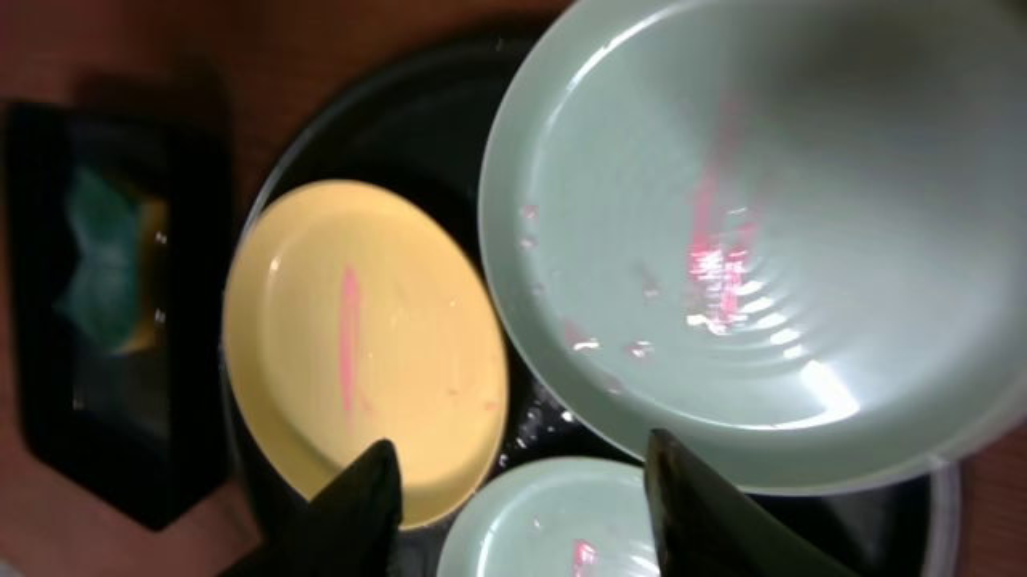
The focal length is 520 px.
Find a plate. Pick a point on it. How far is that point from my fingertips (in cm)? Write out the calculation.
Where the fingertips would meet: at (507, 477), depth ≈ 9.5 cm
Plate: at (365, 358), depth ≈ 29.7 cm
Ahead = object depth - fingertip depth = 29.7 - 9.5 = 20.2 cm
Right of the fingertips ≈ -8.2 cm
Down from the fingertips ≈ 0.6 cm
Total distance = √(ahead² + right² + down²) = √(20.2² + (-8.2)² + 0.6²) = 21.8 cm
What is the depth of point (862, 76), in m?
0.18
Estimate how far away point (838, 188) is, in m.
0.18
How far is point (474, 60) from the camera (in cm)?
23.5
